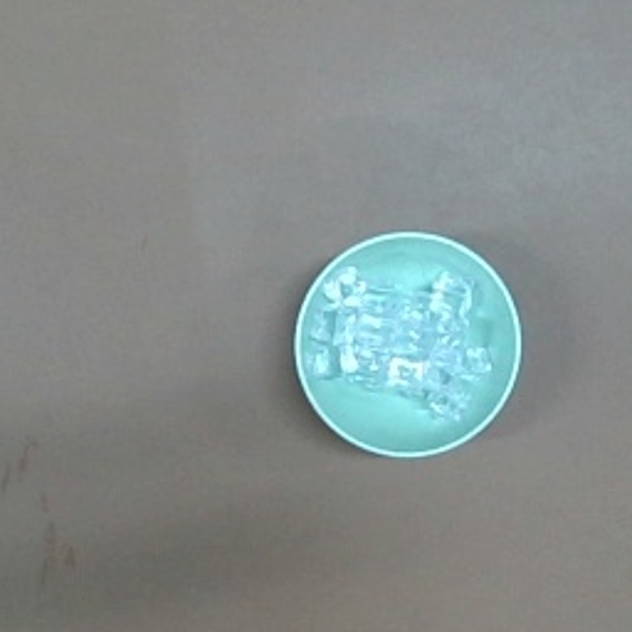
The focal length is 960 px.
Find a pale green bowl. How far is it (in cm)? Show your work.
Pixel: (381, 423)
Edges: (295, 345), (519, 345)
Size in pixels = 519 − 295 = 224 px
Actual size ≈ 13.6 cm
Depth = focal length × actual size ÷ size in pixels = 960 × 13.6 ÷ 224 = 58.3 cm
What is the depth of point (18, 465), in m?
0.622
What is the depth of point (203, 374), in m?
0.619
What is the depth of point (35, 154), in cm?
59.8
